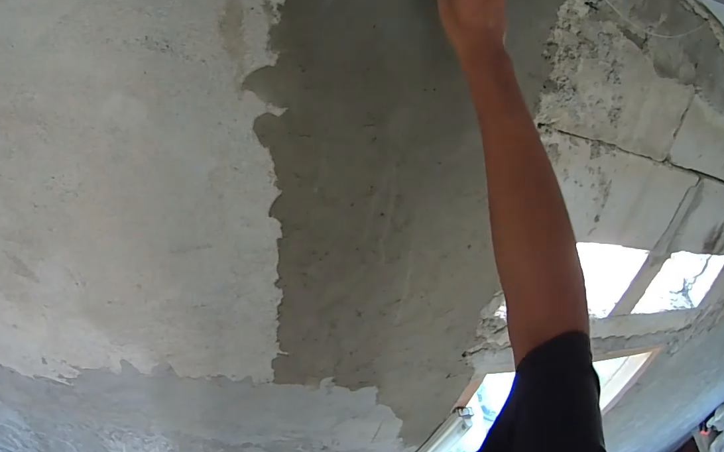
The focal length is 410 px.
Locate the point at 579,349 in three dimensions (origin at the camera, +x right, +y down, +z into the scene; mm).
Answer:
(166, 90, 265)

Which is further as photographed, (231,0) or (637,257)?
(637,257)

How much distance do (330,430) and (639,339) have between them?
0.906 m

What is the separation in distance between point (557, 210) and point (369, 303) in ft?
1.424

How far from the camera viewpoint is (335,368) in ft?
2.602

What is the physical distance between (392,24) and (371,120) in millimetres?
124

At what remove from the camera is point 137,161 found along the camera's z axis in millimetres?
478

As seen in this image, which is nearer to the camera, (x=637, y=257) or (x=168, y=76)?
(x=168, y=76)

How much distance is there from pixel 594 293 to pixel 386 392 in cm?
60.0

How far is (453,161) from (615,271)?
0.851m

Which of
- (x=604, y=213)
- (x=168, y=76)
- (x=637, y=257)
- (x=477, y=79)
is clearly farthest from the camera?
(x=637, y=257)

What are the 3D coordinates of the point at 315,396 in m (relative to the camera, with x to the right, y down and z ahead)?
(-0.094, 0.377, 0.848)

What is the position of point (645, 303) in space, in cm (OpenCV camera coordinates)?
(79.7, 20.9, 91.8)

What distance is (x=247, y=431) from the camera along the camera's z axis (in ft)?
3.032

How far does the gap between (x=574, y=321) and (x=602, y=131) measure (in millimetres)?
406

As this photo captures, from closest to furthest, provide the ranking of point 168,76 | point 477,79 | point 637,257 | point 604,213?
point 477,79 < point 168,76 < point 604,213 < point 637,257

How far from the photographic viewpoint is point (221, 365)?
75.6 cm

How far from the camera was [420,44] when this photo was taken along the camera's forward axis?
44.2cm

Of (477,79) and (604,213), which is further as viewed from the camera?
(604,213)

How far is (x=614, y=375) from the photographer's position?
1184 mm

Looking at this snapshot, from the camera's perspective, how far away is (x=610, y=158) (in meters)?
0.592

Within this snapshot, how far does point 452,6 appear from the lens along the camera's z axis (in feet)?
1.098

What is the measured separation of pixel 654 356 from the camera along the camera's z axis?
40.74 inches
